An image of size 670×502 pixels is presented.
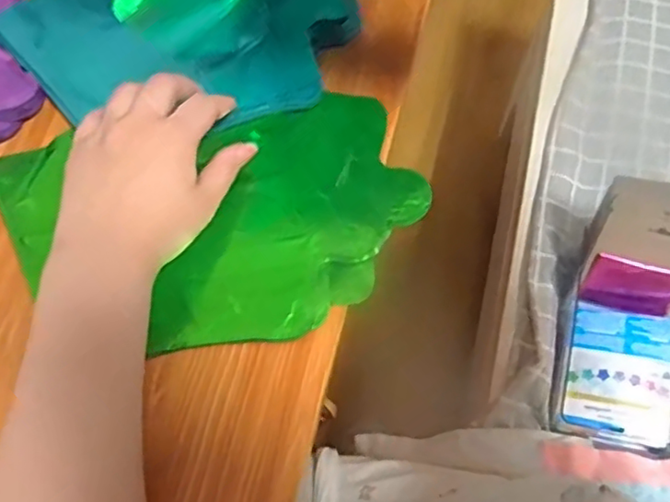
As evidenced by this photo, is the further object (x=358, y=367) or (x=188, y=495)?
(x=358, y=367)

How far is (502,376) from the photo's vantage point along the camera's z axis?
0.714m

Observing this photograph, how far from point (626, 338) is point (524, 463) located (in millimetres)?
197

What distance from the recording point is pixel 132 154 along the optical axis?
36.2 centimetres

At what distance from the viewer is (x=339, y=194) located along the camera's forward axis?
0.424 meters

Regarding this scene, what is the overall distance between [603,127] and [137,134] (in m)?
0.717

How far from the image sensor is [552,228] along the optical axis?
809 millimetres

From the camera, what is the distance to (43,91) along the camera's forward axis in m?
0.468

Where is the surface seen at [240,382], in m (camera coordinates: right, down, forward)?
(-0.059, 0.083, 0.374)

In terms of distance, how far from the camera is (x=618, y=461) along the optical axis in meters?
0.618

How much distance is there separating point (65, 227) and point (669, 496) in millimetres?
599

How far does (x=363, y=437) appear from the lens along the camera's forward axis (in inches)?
28.50

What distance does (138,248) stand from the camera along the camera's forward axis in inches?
13.58

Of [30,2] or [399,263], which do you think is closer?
[30,2]

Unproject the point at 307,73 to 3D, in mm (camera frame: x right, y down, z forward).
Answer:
(-21, -129, 480)

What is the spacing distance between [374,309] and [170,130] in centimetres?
104.6

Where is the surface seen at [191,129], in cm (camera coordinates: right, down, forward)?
(-8.7, -7.2, 38.3)

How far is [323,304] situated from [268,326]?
39 mm

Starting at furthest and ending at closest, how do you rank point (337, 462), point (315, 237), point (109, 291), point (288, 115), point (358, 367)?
point (358, 367), point (337, 462), point (288, 115), point (315, 237), point (109, 291)

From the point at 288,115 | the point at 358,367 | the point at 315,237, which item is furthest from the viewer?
the point at 358,367

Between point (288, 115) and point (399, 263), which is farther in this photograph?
point (399, 263)

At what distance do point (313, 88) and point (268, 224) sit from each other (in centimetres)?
12.2

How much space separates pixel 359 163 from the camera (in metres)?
0.446
